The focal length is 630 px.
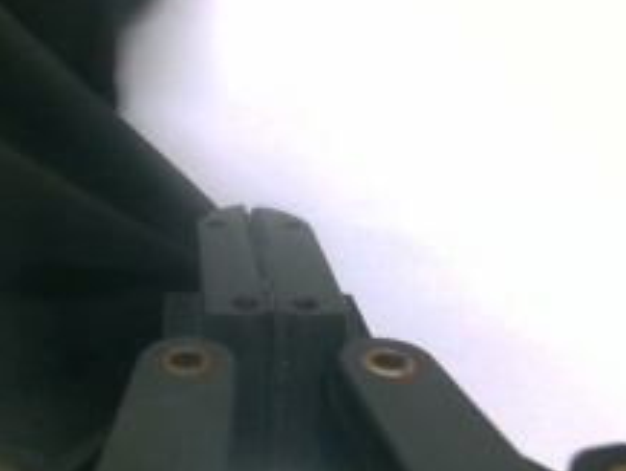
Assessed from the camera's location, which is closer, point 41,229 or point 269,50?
point 41,229

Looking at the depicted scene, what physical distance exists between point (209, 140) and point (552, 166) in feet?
0.297

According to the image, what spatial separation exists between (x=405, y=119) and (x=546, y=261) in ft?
0.163

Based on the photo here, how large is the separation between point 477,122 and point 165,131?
0.277 feet

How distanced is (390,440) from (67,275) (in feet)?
0.312

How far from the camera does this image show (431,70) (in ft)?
0.612

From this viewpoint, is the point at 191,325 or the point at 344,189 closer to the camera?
the point at 191,325

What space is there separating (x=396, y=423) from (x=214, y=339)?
0.081 feet

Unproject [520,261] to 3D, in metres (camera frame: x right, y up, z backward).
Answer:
(0.048, -0.006, -0.161)

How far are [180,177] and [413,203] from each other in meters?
0.059

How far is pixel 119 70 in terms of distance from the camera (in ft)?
0.531

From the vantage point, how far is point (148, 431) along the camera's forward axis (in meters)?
0.059

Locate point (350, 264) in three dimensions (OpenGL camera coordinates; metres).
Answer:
(0.007, -0.006, -0.138)

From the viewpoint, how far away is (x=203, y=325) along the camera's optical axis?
0.078 m

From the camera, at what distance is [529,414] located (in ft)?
0.413

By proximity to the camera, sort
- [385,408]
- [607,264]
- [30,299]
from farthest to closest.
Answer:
[607,264] > [30,299] > [385,408]

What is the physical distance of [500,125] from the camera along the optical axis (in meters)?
0.181

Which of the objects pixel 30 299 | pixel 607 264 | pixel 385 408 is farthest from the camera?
pixel 607 264

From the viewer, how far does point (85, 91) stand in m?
0.148

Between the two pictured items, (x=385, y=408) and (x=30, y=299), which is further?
(x=30, y=299)

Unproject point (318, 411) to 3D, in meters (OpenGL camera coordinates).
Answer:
(0.000, -0.023, -0.082)

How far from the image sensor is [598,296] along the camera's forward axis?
0.527 feet

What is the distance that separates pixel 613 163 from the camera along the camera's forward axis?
183 millimetres
